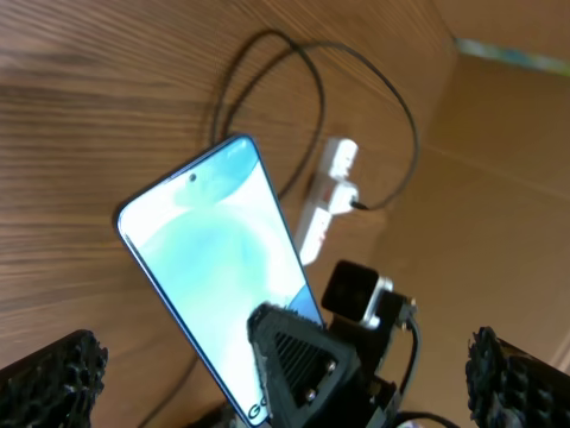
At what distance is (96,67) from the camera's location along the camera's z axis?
10.94 inches

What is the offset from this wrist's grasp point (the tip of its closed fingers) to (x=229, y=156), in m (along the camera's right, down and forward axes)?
(-0.026, -0.061, 0.084)

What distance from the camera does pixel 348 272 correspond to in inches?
11.35

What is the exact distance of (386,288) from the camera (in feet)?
0.914

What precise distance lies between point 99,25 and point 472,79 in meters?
0.786

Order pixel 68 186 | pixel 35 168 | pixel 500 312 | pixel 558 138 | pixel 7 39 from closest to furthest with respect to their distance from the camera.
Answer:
pixel 7 39 < pixel 35 168 < pixel 68 186 < pixel 558 138 < pixel 500 312

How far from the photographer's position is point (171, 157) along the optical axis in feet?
1.191

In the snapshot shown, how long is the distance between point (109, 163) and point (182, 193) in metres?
0.184

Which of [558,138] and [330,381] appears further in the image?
[558,138]

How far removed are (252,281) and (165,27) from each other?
0.222 metres

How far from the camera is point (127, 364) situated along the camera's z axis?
437 mm

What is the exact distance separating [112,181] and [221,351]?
196 mm

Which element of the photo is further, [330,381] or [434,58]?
[434,58]

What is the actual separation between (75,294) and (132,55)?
0.211 m

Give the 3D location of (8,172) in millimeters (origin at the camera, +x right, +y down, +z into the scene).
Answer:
(-188, -28, 264)

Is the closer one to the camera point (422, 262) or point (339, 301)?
point (339, 301)

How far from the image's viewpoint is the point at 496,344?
0.087 m

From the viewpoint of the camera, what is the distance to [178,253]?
6.73 inches

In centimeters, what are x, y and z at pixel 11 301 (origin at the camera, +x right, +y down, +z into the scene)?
(-21.4, 6.8, 30.2)

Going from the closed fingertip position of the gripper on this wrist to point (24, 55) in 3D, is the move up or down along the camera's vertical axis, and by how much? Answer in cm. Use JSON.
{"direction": "up", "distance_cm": 13.3}

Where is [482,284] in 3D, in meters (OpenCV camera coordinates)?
(0.427, 0.152, 0.822)

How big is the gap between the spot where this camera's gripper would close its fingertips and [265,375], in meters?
0.131

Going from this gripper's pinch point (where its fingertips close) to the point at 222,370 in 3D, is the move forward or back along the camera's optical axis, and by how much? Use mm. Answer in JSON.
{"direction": "forward", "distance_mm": 106}

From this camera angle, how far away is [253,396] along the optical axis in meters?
0.219

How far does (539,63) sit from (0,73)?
0.861 m

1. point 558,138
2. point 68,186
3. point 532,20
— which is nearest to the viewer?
point 68,186

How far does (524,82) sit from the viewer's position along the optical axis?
0.768 metres
